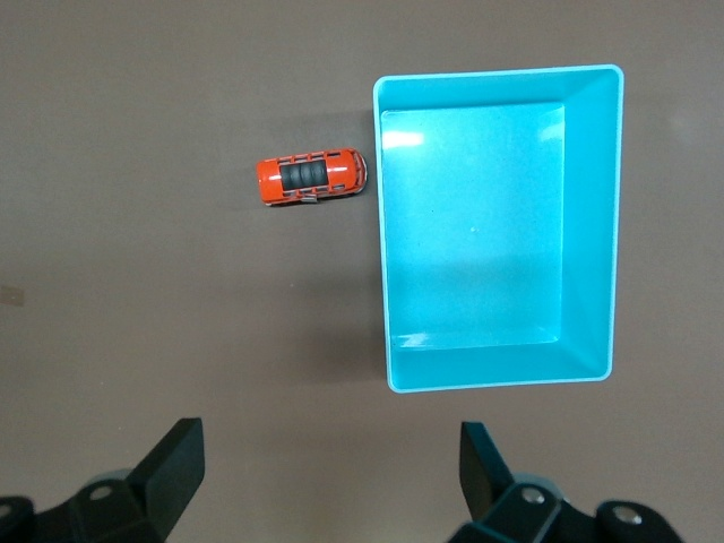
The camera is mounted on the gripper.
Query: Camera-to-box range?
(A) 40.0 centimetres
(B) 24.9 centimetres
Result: (A) 40.0 centimetres
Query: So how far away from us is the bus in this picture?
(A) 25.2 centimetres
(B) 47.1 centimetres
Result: (B) 47.1 centimetres
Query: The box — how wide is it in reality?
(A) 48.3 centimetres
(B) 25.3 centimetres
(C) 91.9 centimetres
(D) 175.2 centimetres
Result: (B) 25.3 centimetres
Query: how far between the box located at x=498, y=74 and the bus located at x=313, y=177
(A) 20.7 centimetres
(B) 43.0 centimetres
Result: (A) 20.7 centimetres
